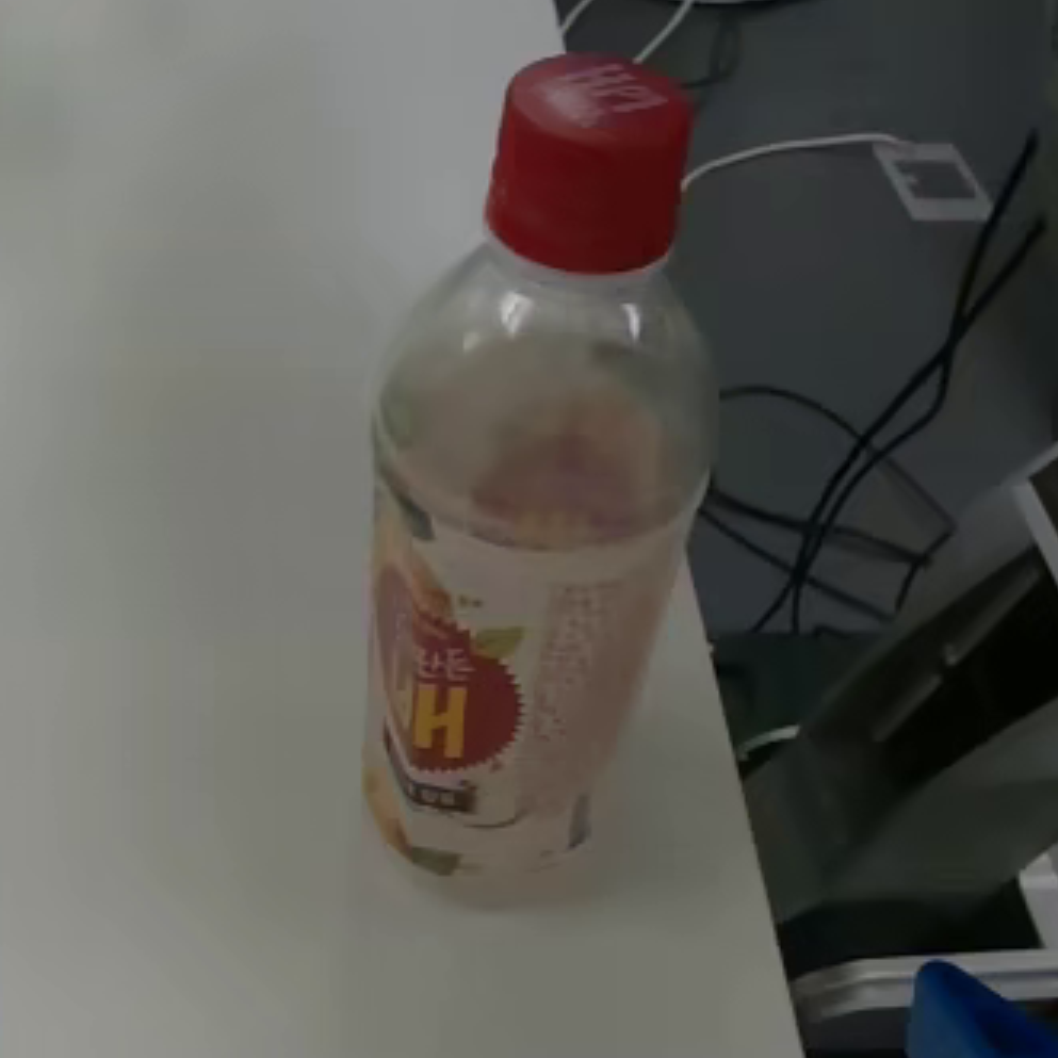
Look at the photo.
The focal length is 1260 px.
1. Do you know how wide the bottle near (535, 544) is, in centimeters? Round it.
6
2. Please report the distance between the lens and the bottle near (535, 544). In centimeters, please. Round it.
23
